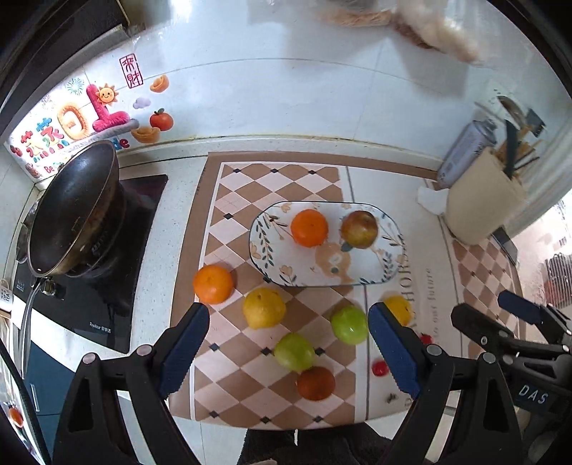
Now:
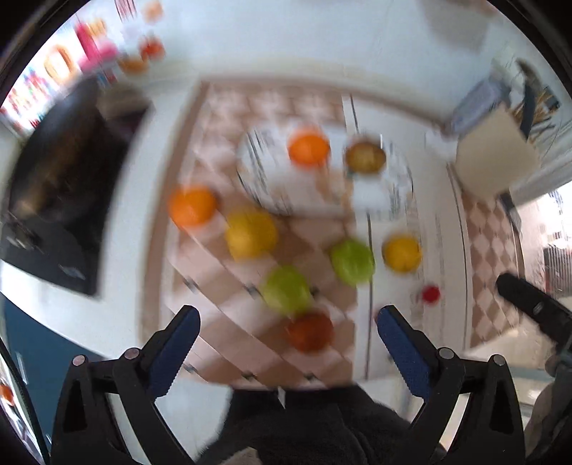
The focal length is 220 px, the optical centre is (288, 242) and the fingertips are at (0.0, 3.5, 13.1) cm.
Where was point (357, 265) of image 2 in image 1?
[354, 327]
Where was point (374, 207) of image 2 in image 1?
[369, 273]
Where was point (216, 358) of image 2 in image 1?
[237, 407]
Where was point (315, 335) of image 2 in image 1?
[319, 384]
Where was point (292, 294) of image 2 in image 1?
[299, 354]
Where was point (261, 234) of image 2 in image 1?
[272, 306]
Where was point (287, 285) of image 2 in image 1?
[294, 347]
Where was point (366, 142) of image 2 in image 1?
[359, 217]
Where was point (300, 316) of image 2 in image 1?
[306, 370]
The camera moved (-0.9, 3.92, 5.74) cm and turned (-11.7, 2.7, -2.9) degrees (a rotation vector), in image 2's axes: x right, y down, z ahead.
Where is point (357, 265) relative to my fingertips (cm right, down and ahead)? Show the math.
Same point in image 1: (354, 327)
Lens distortion: too large to triangulate
Depth ~ 25.0 cm
Right of the camera ~ 8.2 cm
Down from the camera ~ 2.7 cm
Offset = (right, down, depth) - fingertips = (8.2, 2.7, 25.0) - (0.0, 3.5, 13.1) = (8.2, -0.8, 11.9) cm
Between the fingers? no
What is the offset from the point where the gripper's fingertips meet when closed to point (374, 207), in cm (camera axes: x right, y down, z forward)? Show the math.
Same point in image 1: (369, 273)
Lens distortion: too large to triangulate
Depth ~ 31.3 cm
Right of the camera ~ 13.1 cm
Down from the camera ~ -5.4 cm
Offset = (right, down, depth) - fingertips = (13.1, -5.4, 31.3) - (0.0, 3.5, 13.1) = (13.1, -8.9, 18.2) cm
Between the fingers? no
